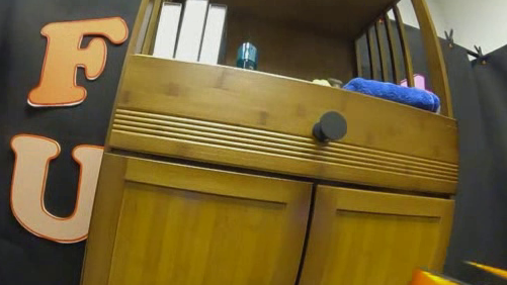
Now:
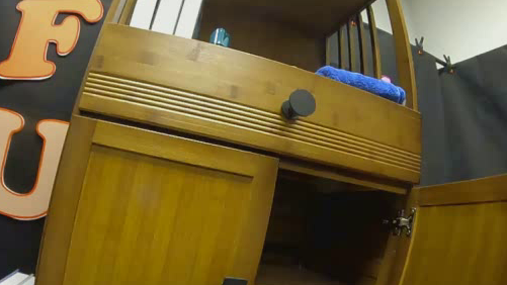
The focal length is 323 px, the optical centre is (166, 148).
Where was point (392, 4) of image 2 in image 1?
[417, 1]
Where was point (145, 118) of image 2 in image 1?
[175, 153]
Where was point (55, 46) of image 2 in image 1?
[83, 71]
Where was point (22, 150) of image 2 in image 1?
[60, 176]
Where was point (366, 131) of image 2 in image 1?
[401, 146]
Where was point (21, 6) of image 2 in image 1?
[46, 31]
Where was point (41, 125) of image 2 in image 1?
[77, 151]
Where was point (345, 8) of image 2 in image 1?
[371, 11]
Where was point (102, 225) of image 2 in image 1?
[140, 257]
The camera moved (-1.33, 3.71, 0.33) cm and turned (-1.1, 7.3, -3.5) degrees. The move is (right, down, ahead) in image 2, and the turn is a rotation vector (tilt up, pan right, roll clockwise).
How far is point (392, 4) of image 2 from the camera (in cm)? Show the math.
Same point in image 1: (417, 1)
Lens distortion: too large to triangulate
Depth ~ 52.2 cm
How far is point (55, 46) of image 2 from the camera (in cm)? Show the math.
Same point in image 1: (83, 71)
Lens distortion: too large to triangulate
Depth ~ 74.5 cm
